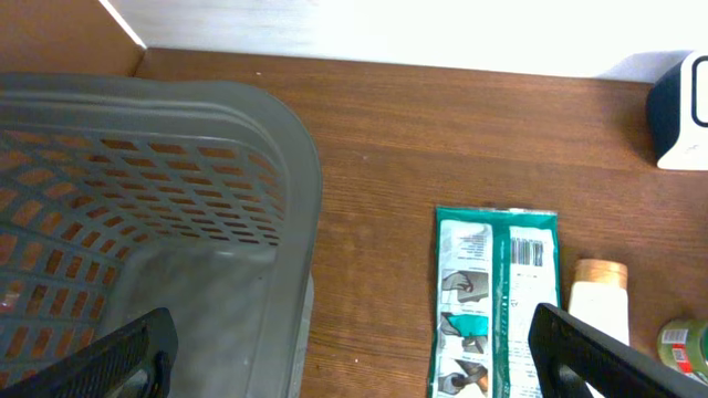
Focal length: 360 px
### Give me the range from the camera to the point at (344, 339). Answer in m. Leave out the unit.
0.413

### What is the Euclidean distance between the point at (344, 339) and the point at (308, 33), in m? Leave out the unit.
0.432

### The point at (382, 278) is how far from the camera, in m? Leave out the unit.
0.437

